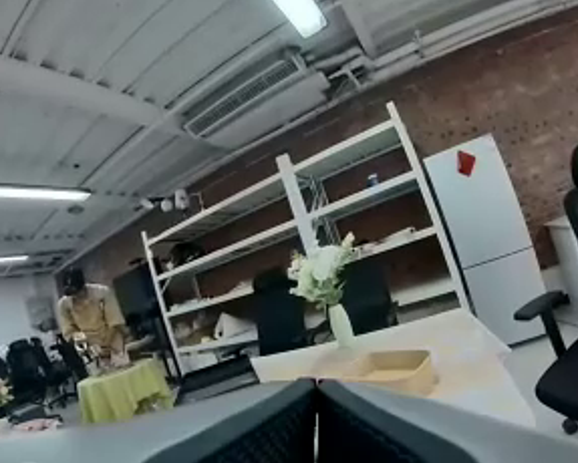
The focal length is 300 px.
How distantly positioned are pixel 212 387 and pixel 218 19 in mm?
2233

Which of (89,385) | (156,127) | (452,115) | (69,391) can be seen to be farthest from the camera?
(69,391)

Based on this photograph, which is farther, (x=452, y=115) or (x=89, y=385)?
(x=452, y=115)

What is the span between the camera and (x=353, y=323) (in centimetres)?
195.6

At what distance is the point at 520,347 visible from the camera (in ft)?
5.58

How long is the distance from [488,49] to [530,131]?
0.86 m

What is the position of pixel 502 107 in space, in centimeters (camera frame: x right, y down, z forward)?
(183.8, -109.6, 216.2)

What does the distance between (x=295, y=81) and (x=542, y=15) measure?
94.10 inches

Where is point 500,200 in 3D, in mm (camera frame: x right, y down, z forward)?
(1405, -212, 1740)

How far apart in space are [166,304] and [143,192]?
176.2 centimetres

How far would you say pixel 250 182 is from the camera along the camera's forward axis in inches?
133.75

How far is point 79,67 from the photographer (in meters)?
1.86

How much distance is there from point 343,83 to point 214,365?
8.809 ft

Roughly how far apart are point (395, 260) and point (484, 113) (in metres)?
1.55

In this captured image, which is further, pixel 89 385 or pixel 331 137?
pixel 331 137

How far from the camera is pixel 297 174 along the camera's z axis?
8.294 feet

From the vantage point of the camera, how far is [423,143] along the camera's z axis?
2.51m

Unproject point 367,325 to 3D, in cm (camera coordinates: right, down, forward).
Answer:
(51.4, 62.6, 192.2)

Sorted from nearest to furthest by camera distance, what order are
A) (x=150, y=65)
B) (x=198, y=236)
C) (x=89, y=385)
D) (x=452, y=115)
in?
(x=89, y=385)
(x=150, y=65)
(x=452, y=115)
(x=198, y=236)

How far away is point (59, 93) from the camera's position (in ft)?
5.97

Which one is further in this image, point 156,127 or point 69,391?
point 69,391

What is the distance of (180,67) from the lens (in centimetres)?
225.7

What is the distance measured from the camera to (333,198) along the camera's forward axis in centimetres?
291.9
